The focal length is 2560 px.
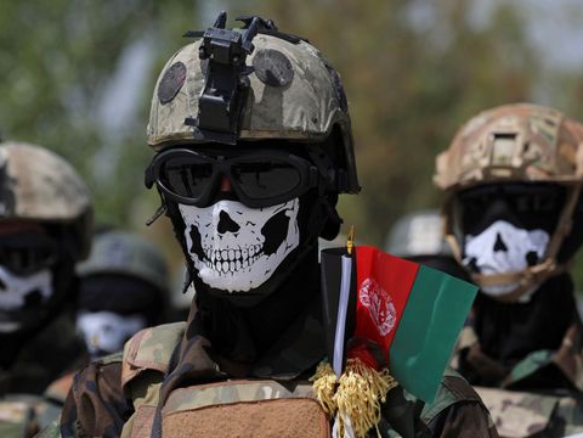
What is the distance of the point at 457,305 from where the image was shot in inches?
258

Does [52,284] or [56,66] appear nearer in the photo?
[52,284]

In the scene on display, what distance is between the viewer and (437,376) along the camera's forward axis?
6.37 meters

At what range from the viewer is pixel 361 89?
1541 inches

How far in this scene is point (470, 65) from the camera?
143 feet

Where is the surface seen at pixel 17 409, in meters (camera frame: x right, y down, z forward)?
(-1.16, 0.80, 10.85)

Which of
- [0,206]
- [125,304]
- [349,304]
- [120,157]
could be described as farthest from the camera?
[120,157]

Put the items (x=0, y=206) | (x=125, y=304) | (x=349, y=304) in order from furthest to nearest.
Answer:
1. (x=125, y=304)
2. (x=0, y=206)
3. (x=349, y=304)

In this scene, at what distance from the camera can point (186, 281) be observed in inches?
282

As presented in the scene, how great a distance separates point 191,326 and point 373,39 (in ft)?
109

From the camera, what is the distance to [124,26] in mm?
38628

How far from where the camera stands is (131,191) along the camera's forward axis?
3454 centimetres

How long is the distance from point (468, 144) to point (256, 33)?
3398 mm

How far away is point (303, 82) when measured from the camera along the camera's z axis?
267 inches

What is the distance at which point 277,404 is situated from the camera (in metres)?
6.42

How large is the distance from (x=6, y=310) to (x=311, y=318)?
4.48 m

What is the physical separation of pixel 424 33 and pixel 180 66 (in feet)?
117

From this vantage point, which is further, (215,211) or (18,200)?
(18,200)

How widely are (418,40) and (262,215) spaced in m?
35.4

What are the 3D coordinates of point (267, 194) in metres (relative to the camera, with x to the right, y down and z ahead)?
(-0.06, -0.06, 6.67)

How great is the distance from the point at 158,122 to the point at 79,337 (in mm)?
5144

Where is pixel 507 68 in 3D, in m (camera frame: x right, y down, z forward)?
(3.69, -2.57, 43.90)

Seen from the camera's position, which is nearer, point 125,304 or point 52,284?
point 52,284
